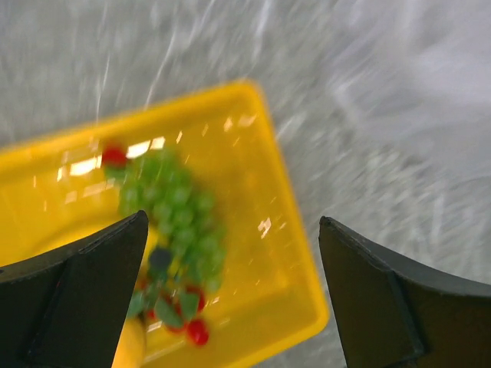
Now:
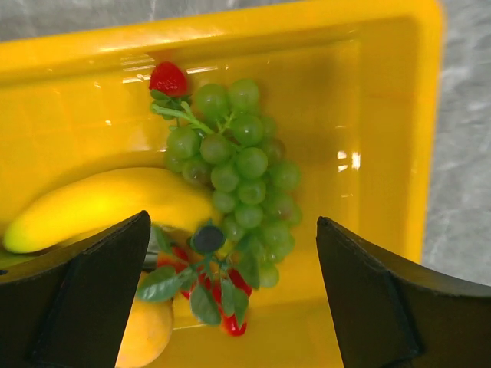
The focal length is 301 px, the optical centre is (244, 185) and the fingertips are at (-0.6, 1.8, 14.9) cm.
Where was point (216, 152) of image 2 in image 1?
[153, 194]
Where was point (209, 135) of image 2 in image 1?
[147, 185]
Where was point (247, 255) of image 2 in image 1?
[191, 267]
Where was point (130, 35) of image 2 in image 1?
[85, 133]
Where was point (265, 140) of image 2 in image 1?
[184, 180]
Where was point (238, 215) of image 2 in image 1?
[177, 235]
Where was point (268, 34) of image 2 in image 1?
[168, 120]
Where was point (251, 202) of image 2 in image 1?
[184, 224]
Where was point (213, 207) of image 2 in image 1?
[159, 235]
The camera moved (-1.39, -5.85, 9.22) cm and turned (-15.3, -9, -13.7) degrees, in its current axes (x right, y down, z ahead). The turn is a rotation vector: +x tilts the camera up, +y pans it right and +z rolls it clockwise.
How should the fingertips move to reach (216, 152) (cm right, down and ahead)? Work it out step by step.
In image 1: (153, 194)
Lens distortion: small
Without the rotation = (153, 194) rotated by (15.3, 9, 13.7) degrees = (210, 97)
Disparity in y = 97 − 152 = -55 px
Pixels from centre = 97 − 185 = -88 px
Depth = (focal length × move down − pixels from centre × move ahead) / disparity = (301 × (-5.85) − (-88) × 9.22) / (-55) = (-1760.85 − (-811.36)) / (-55) = -949.49 / (-55) = 17.3 cm
Right of the camera = (x − centre x) × depth / focal length = (216 − 244) × 17.3 / 301 = -1.6 cm
Down from the camera = (y − centre y) × depth / focal length = (152 − 185) × 17.3 / 301 = -1.9 cm
From the fingertips = (right, down, depth) − fingertips = (-1.6, -1.9, 17.3) − (-0.6, 1.8, 14.9) = (-1.0, -3.7, 2.4) cm
Is that point where the fingertips would close? no
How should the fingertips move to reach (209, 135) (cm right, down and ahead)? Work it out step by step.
In image 1: (147, 185)
Lens distortion: small
Without the rotation = (147, 185) rotated by (15.3, 9, 13.7) degrees = (206, 87)
Disparity in y = 87 − 135 = -48 px
Pixels from centre = 87 − 185 = -98 px
Depth = (focal length × move down − pixels from centre × move ahead) / disparity = (301 × (-5.85) − (-98) × 9.22) / (-48) = (-1760.85 − (-903.56)) / (-48) = -857.29 / (-48) = 17.9 cm
Right of the camera = (x − centre x) × depth / focal length = (209 − 244) × 17.9 / 301 = -2.1 cm
Down from the camera = (y − centre y) × depth / focal length = (135 − 185) × 17.9 / 301 = -3.0 cm
From the fingertips = (right, down, depth) − fingertips = (-2.1, -3.0, 17.9) − (-0.6, 1.8, 14.9) = (-1.5, -4.8, 3.0) cm
Is that point where the fingertips would close? no
